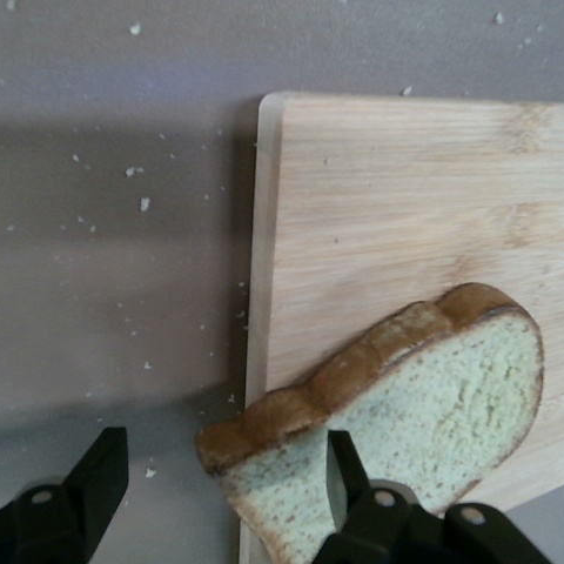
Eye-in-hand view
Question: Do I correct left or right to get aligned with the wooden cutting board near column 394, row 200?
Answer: Right

